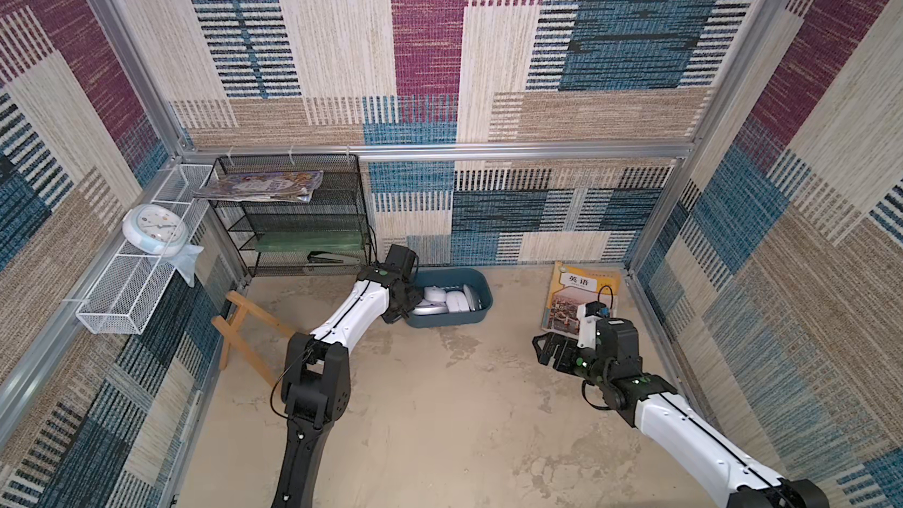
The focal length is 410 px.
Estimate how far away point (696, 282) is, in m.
0.990
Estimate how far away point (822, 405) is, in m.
0.684
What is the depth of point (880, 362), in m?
0.594
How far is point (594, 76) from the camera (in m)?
0.849
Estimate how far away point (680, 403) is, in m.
0.573
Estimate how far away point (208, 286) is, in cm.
108.3
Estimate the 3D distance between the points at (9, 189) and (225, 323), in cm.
36.1
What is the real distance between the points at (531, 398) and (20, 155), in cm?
100.7
